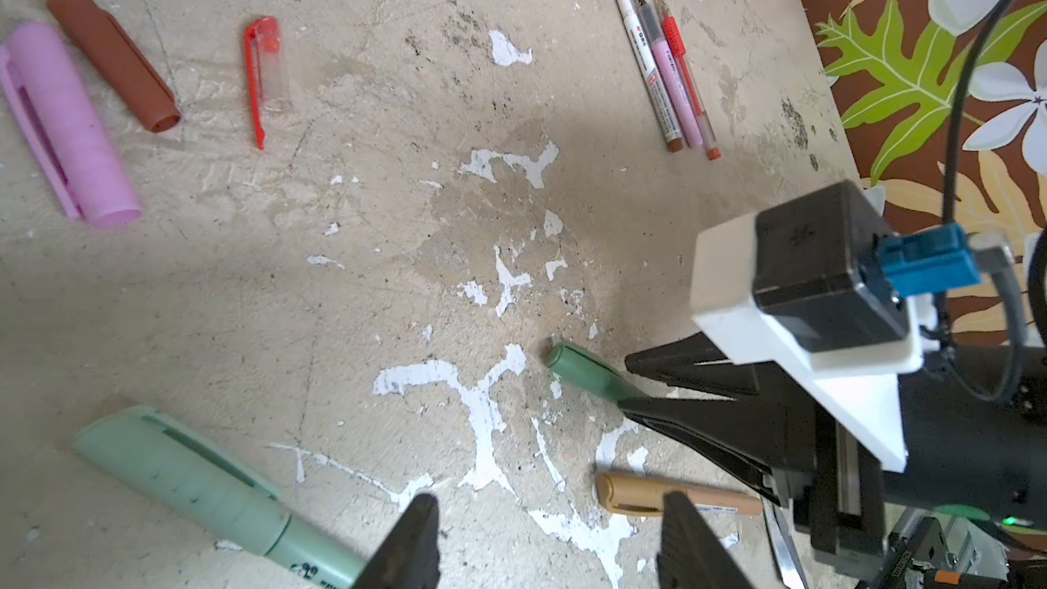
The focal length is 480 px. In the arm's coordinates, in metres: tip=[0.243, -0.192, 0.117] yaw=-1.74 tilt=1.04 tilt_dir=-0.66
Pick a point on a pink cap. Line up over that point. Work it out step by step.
Pink cap: at (39, 77)
Going straight down, the gripper lands at: (369, 497)
Error right in the picture ≈ -0.115 m
Error up in the picture ≈ 0.107 m
Picture right, in the arm's axes = (cos(yaw), sin(yaw)) = (cos(-1.74), sin(-1.74)) = (-0.168, -0.986)
Picture up, in the arm's axes = (-sin(yaw), cos(yaw)) = (0.986, -0.168)
Move = error right × picture right + error up × picture up = -0.115 × (-0.168, -0.986) + 0.107 × (0.986, -0.168) = (0.125, 0.095) m
Target = tip + move = (0.243, -0.192) + (0.125, 0.095) = (0.368, -0.097) m
Length of the move = √(0.125² + 0.095²) = 0.157 m
Lined up before the move (within 0.02 m)? 0.157 ≥ 0.02, so no
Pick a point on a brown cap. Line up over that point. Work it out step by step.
Brown cap: at (91, 27)
Going straight down, the gripper lands at: (369, 497)
Error right in the picture ≈ -0.109 m
Error up in the picture ≈ 0.127 m
Picture right, in the arm's axes = (cos(yaw), sin(yaw)) = (cos(-1.74), sin(-1.74)) = (-0.168, -0.986)
Picture up, in the arm's axes = (-sin(yaw), cos(yaw)) = (0.986, -0.168)
Move = error right × picture right + error up × picture up = -0.109 × (-0.168, -0.986) + 0.127 × (0.986, -0.168) = (0.144, 0.086) m
Target = tip + move = (0.243, -0.192) + (0.144, 0.086) = (0.387, -0.106) m
Length of the move = √(0.144² + 0.086²) = 0.168 m
Lined up before the move (within 0.02 m)? 0.168 ≥ 0.02, so no
